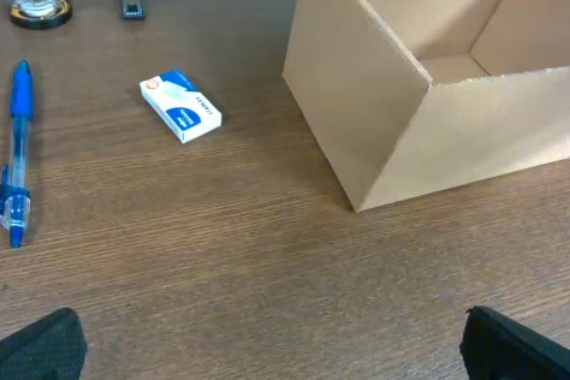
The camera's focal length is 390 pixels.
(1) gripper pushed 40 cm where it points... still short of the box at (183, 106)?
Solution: No.
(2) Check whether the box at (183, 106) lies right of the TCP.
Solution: No.
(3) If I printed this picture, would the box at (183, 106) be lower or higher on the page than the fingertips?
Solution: Higher.
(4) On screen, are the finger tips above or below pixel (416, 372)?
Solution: Above.
